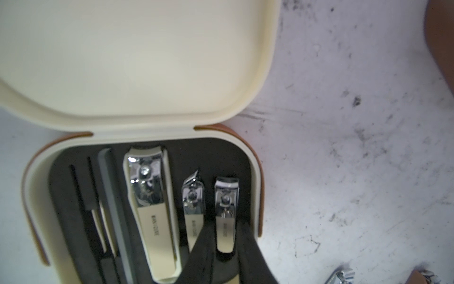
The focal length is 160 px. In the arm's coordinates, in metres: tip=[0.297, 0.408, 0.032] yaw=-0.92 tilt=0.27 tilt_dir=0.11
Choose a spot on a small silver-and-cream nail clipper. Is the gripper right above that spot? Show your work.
Small silver-and-cream nail clipper: at (224, 209)
Spot straight below the gripper: (225, 230)
Gap right in the picture ≈ -0.001 m
Gap up in the picture ≈ 0.017 m
Picture right, in the arm's axes = (cos(yaw), sin(yaw)) = (cos(-0.92), sin(-0.92)) = (0.606, -0.796)
Picture up, in the arm's axes = (-sin(yaw), cos(yaw)) = (0.796, 0.606)
Move = gap right × picture right + gap up × picture up = -0.001 × (0.606, -0.796) + 0.017 × (0.796, 0.606) = (0.013, 0.011) m
Goal = tip + move = (0.297, 0.408) + (0.013, 0.011) = (0.310, 0.419) m
Distance to move = √(0.013² + 0.011²) = 0.017 m
Lined up (within 0.02 m)? 0.017 < 0.02, so yes
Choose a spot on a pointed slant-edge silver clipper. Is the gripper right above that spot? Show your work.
Pointed slant-edge silver clipper: at (192, 199)
Spot straight below the gripper: (225, 230)
Gap right in the picture ≈ -0.017 m
Gap up in the picture ≈ 0.023 m
Picture right, in the arm's axes = (cos(yaw), sin(yaw)) = (cos(-0.92), sin(-0.92)) = (0.606, -0.796)
Picture up, in the arm's axes = (-sin(yaw), cos(yaw)) = (0.796, 0.606)
Move = gap right × picture right + gap up × picture up = -0.017 × (0.606, -0.796) + 0.023 × (0.796, 0.606) = (0.008, 0.027) m
Goal = tip + move = (0.297, 0.408) + (0.008, 0.027) = (0.305, 0.435) m
Distance to move = √(0.008² + 0.027²) = 0.028 m
Lined up (within 0.02 m)? 0.028 ≥ 0.02, so no
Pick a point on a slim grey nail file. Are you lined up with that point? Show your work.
Slim grey nail file: at (110, 197)
Spot straight below the gripper: (225, 230)
Gap right in the picture ≈ -0.057 m
Gap up in the picture ≈ 0.028 m
Picture right, in the arm's axes = (cos(yaw), sin(yaw)) = (cos(-0.92), sin(-0.92)) = (0.606, -0.796)
Picture up, in the arm's axes = (-sin(yaw), cos(yaw)) = (0.796, 0.606)
Move = gap right × picture right + gap up × picture up = -0.057 × (0.606, -0.796) + 0.028 × (0.796, 0.606) = (-0.012, 0.062) m
Goal = tip + move = (0.297, 0.408) + (-0.012, 0.062) = (0.285, 0.470) m
Distance to move = √((-0.012)² + 0.062²) = 0.063 m
Lined up (within 0.02 m)? 0.063 ≥ 0.02, so no
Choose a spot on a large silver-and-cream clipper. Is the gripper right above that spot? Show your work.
Large silver-and-cream clipper: at (150, 197)
Spot straight below the gripper: (225, 230)
Gap right in the picture ≈ -0.038 m
Gap up in the picture ≈ 0.028 m
Picture right, in the arm's axes = (cos(yaw), sin(yaw)) = (cos(-0.92), sin(-0.92)) = (0.606, -0.796)
Picture up, in the arm's axes = (-sin(yaw), cos(yaw)) = (0.796, 0.606)
Move = gap right × picture right + gap up × picture up = -0.038 × (0.606, -0.796) + 0.028 × (0.796, 0.606) = (-0.001, 0.047) m
Goal = tip + move = (0.297, 0.408) + (-0.001, 0.047) = (0.296, 0.455) m
Distance to move = √((-0.001)² + 0.047²) = 0.047 m
Lined up (within 0.02 m)? 0.047 ≥ 0.02, so no
